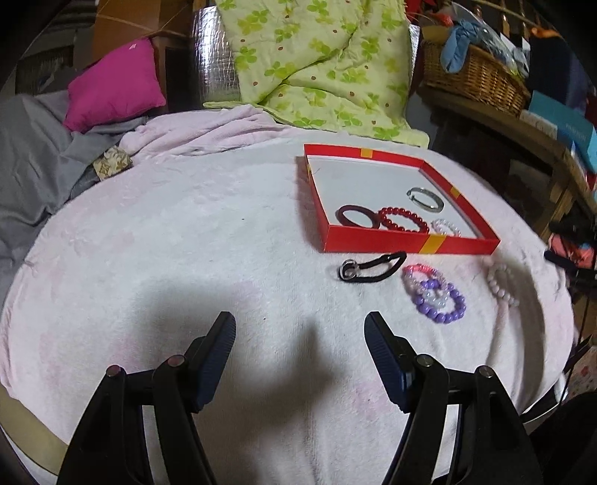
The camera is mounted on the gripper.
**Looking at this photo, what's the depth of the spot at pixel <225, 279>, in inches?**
7.9 in.

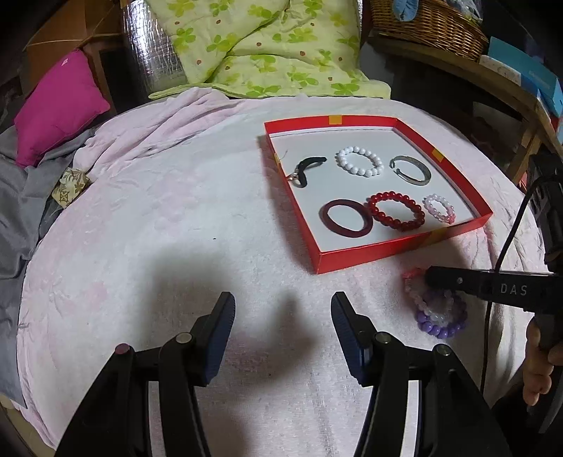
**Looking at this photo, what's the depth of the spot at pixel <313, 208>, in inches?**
8.8 in.

